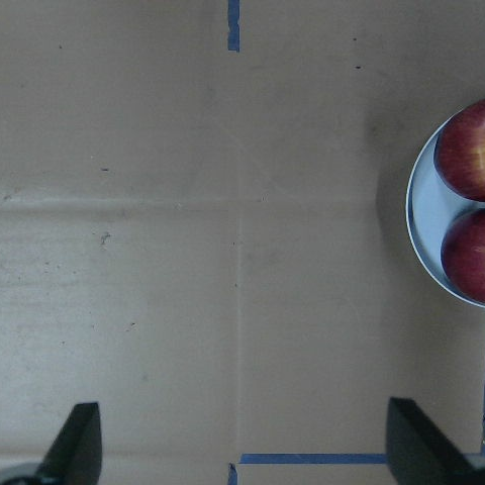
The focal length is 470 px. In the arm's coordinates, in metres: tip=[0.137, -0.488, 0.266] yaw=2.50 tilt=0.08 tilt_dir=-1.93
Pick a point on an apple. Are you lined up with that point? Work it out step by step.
Apple: at (481, 149)
Spot straight below the gripper: (227, 301)
Gap right in the picture ≈ 0.187 m
Gap up in the picture ≈ 0.120 m
Picture right, in the arm's axes = (cos(yaw), sin(yaw)) = (cos(2.50), sin(2.50)) = (-0.801, 0.598)
Picture up, in the arm's axes = (-sin(yaw), cos(yaw)) = (-0.598, -0.801)
Move = gap right × picture right + gap up × picture up = 0.187 × (-0.801, 0.598) + 0.120 × (-0.598, -0.801) = (-0.222, 0.016) m
New position = tip + move = (0.137, -0.488) + (-0.222, 0.016) = (-0.085, -0.472) m
Distance to move = √((-0.222)² + 0.016²) = 0.223 m
Lined up (within 0.02 m)? 0.223 ≥ 0.02, so no
